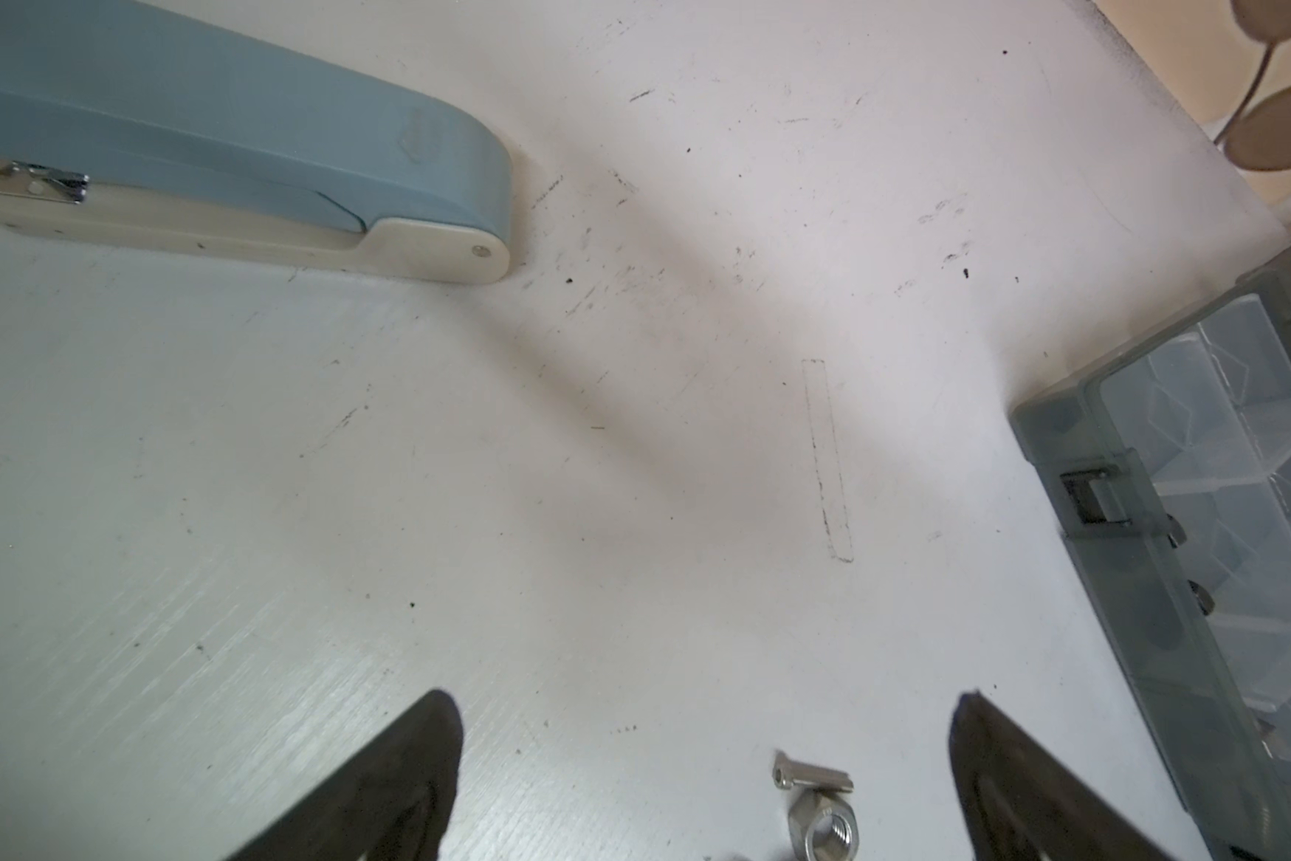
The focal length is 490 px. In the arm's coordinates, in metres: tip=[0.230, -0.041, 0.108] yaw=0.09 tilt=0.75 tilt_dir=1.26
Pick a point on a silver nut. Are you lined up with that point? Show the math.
Silver nut: pixel (819, 817)
Spot straight below the gripper: (611, 643)
Gap right in the picture ≈ 0.079 m
Gap up in the picture ≈ -0.060 m
Picture right, in the arm's axes = (cos(yaw), sin(yaw)) = (cos(0.09), sin(0.09)) = (0.996, 0.090)
Picture up, in the arm's axes = (-sin(yaw), cos(yaw)) = (-0.090, 0.996)
Move = gap right · picture right + gap up · picture up = 0.079 · (0.996, 0.090) + (-0.060) · (-0.090, 0.996) = (0.084, -0.053) m
Target = tip + move = (0.230, -0.041) + (0.084, -0.053) = (0.314, -0.094) m
Length of the move = √(0.084² + (-0.053)²) = 0.099 m
Lined up (within 0.02 m)? 0.099 ≥ 0.02, so no
